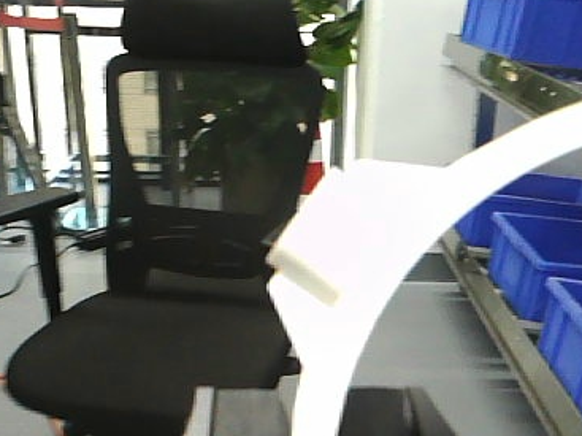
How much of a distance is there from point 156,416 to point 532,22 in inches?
46.84

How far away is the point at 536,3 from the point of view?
1780 millimetres

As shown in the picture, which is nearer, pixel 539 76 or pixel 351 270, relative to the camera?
pixel 351 270

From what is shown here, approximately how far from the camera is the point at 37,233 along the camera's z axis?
1588 mm

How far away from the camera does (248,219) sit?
5.655 feet

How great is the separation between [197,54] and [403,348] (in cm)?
112.3

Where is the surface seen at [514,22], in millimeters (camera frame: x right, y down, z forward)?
(514, -449, 1817)

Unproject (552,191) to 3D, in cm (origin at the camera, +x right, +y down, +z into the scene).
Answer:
(78.7, -8.1, 236.1)

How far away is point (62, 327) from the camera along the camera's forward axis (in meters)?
1.59

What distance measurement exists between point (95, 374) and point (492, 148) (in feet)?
4.59

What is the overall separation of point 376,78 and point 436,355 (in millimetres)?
905

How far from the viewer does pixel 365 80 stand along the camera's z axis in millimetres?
2707

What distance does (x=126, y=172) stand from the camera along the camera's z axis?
1.76 meters

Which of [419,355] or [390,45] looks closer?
[419,355]

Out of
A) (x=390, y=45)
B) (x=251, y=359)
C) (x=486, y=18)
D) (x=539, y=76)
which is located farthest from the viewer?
(x=390, y=45)

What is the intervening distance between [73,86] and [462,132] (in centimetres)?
145.8

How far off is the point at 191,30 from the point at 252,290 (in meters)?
0.58

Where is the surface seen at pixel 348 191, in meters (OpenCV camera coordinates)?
(0.009, -0.004, 0.129)

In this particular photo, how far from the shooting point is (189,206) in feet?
5.74

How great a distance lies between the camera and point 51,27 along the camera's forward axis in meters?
3.08

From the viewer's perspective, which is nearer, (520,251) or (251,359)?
(251,359)

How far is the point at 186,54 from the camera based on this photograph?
5.583 ft

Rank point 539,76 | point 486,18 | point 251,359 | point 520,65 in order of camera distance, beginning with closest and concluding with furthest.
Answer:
point 251,359 → point 539,76 → point 520,65 → point 486,18
